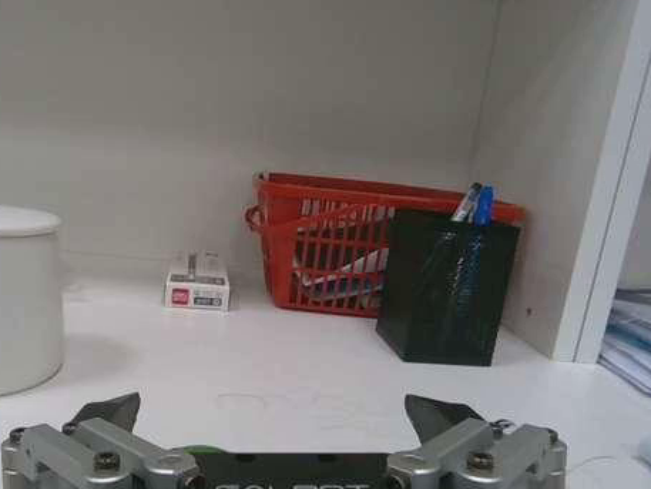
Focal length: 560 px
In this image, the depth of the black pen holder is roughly 40.4 centimeters.
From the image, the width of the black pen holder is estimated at 9.0 centimeters.
